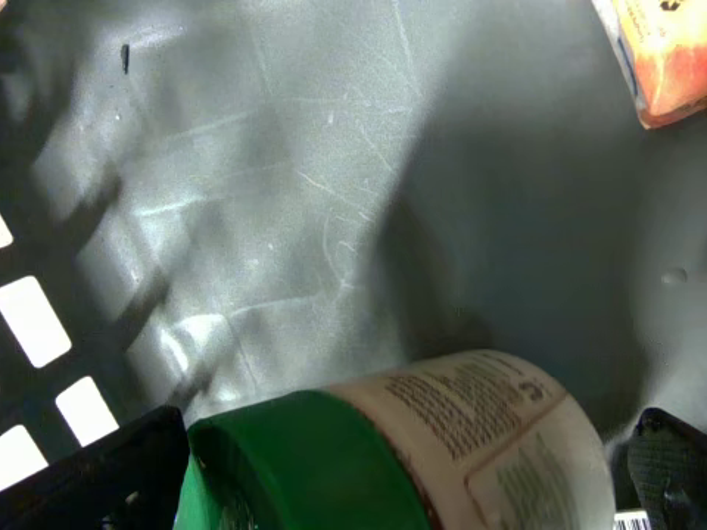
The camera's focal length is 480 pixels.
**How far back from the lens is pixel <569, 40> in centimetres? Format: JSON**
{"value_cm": 11.1}

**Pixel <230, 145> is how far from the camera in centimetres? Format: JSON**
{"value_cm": 14.2}

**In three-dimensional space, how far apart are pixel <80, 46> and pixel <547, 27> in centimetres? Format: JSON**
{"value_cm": 12.3}

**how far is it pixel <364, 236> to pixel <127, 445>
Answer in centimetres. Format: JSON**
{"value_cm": 8.3}

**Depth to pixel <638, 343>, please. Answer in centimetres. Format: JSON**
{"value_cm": 13.3}

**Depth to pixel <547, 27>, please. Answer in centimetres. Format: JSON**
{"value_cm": 11.1}

